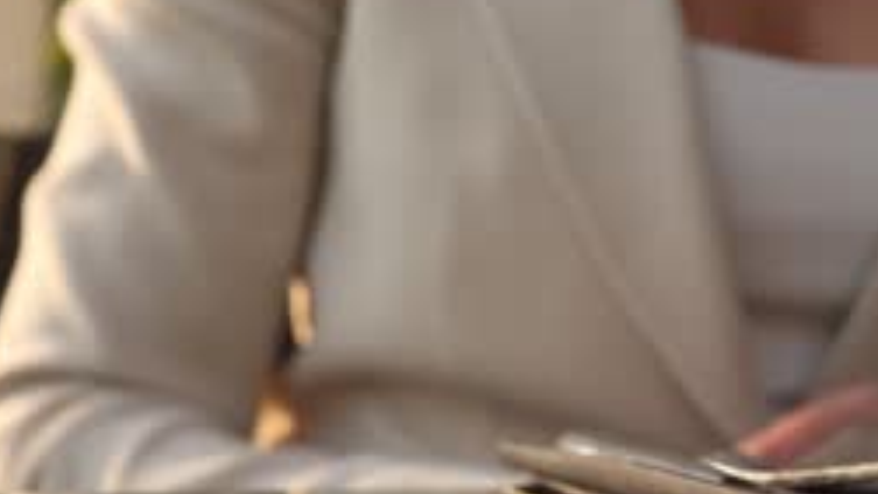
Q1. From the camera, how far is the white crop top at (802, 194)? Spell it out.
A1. One hundred ninety-four centimetres.

